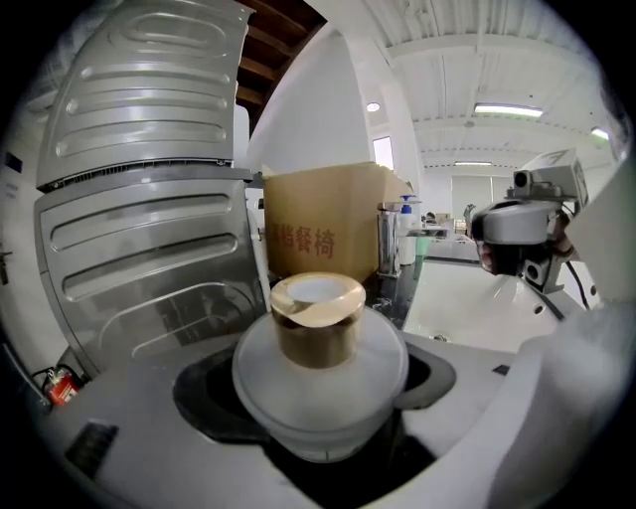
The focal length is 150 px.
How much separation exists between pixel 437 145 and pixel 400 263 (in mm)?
5268

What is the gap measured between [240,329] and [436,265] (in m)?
0.636

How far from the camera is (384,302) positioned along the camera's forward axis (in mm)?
245

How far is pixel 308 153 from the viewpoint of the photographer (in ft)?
3.681

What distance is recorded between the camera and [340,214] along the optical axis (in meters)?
0.423

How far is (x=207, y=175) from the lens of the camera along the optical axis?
27.3 centimetres

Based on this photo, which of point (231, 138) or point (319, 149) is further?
point (319, 149)

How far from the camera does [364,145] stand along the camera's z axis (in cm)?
84.6

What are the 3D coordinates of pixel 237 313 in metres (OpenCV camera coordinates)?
(-0.229, 0.169, 0.371)

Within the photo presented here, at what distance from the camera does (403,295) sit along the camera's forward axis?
0.849ft

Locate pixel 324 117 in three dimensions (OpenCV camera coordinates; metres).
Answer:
(0.044, -1.071, 0.941)

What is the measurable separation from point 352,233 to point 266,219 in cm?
44.4

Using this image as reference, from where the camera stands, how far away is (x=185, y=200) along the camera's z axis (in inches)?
9.71

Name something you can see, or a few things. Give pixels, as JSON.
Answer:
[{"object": "gold cap", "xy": [316, 316]}, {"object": "bottle", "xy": [318, 338]}]

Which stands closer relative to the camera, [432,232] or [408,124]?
[432,232]

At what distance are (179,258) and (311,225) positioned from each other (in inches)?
14.96

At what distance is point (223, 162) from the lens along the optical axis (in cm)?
29.9

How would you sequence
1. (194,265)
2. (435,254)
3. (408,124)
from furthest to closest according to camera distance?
(408,124), (435,254), (194,265)
